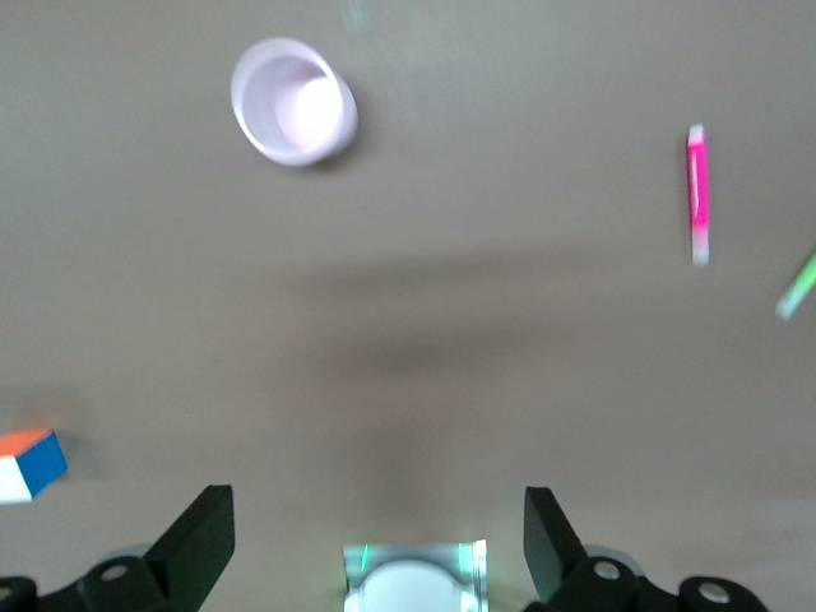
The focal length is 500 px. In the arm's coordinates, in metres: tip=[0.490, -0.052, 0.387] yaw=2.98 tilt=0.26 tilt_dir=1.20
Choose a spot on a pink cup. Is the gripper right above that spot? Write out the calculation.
Pink cup: at (293, 102)
Spot straight below the gripper: (421, 245)
Gap right in the image ≈ -0.124 m
Gap up in the image ≈ 0.145 m
Image right, in the arm's axes = (cos(yaw), sin(yaw)) = (cos(2.98), sin(2.98)) = (-0.987, 0.161)
Image up, in the arm's axes = (-sin(yaw), cos(yaw)) = (-0.161, -0.987)
Move = gap right × image right + gap up × image up = -0.124 × (-0.987, 0.161) + 0.145 × (-0.161, -0.987) = (0.099, -0.163) m
New position = tip + move = (0.490, -0.052) + (0.099, -0.163) = (0.589, -0.215) m
Distance to move = √(0.099² + (-0.163)²) = 0.191 m
Lined up (within 0.02 m)? 0.191 ≥ 0.02, so no
